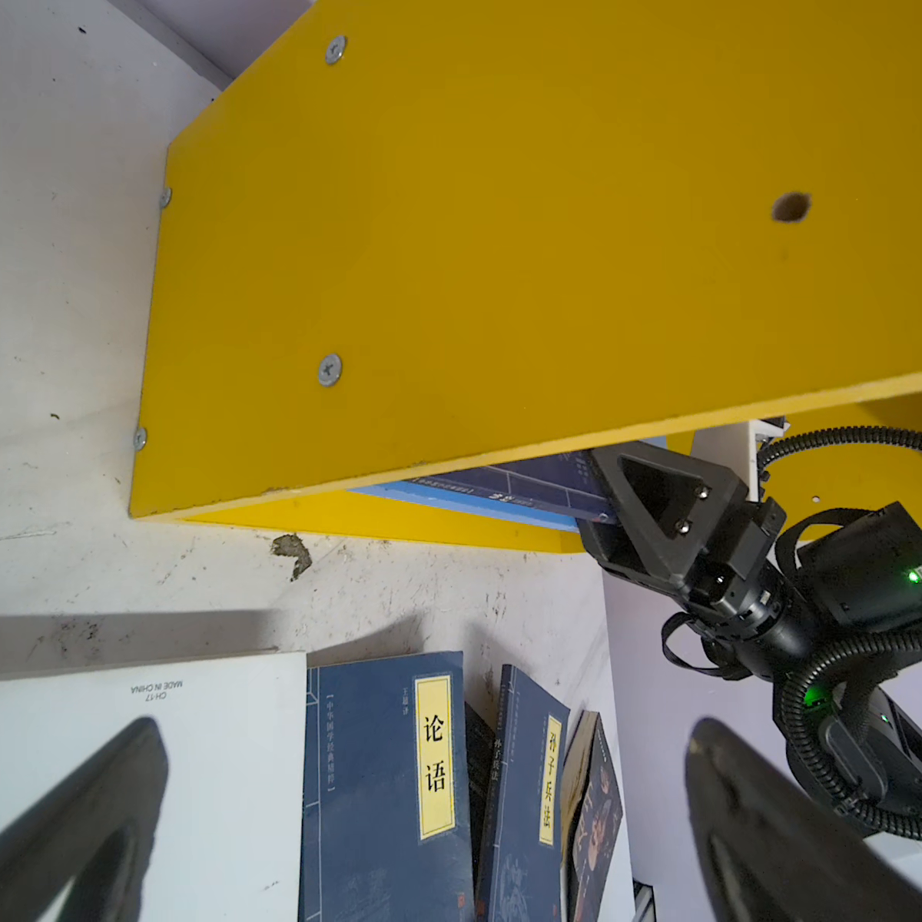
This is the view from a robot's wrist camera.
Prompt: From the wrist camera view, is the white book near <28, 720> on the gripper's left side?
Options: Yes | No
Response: Yes

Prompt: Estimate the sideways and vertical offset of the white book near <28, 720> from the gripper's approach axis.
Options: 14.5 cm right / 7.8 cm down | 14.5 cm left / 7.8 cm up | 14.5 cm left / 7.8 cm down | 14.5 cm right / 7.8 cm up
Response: 14.5 cm left / 7.8 cm down

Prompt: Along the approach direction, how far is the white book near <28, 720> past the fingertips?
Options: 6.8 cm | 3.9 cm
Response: 6.8 cm

